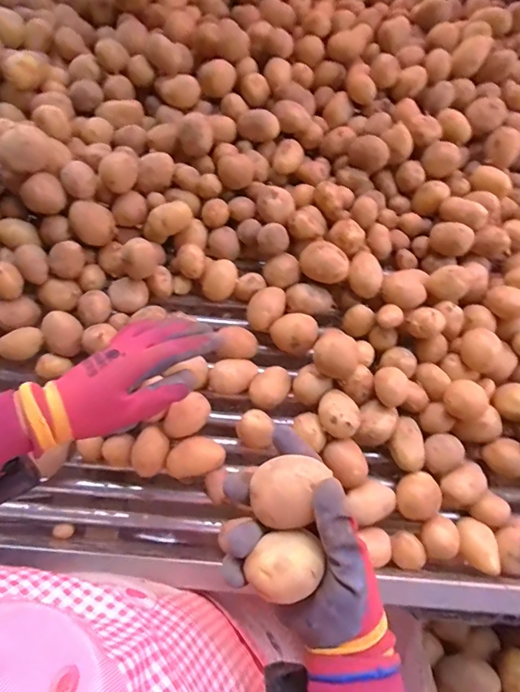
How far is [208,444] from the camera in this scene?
0.49 m

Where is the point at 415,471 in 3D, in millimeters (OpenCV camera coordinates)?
(175, 142, 480)

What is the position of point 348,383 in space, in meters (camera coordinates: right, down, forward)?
(0.102, 0.043, 0.491)

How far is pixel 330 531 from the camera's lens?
0.28 metres

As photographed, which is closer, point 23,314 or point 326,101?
point 23,314

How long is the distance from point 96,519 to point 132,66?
612mm

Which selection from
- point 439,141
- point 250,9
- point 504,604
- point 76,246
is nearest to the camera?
point 504,604

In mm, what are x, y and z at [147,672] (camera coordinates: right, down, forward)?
(-63, 182, 237)

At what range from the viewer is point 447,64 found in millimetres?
619

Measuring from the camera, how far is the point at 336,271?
518 mm

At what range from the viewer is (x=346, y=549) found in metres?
0.28

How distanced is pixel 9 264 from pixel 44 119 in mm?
199

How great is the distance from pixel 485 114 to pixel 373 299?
0.32m

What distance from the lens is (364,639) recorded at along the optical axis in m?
0.29

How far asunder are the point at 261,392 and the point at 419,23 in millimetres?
647

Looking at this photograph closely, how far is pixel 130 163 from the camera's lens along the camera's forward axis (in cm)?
54.2

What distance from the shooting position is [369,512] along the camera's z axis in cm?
46.2

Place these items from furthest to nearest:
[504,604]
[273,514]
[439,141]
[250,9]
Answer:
[250,9], [439,141], [504,604], [273,514]

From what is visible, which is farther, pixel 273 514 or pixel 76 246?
pixel 76 246

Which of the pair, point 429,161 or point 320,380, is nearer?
point 320,380

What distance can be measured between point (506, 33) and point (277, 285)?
55.0 cm

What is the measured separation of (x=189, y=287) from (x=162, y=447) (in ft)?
0.70

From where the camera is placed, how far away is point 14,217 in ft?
1.82
